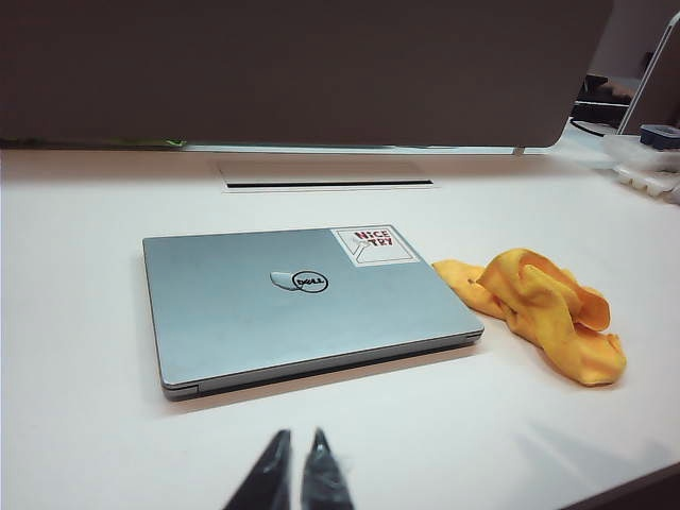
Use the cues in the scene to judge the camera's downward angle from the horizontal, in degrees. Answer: 32 deg
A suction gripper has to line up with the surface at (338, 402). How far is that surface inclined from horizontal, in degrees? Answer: 0 deg
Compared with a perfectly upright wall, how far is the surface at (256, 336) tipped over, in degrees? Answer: 90 deg
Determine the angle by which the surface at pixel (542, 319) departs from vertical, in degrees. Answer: 19 deg
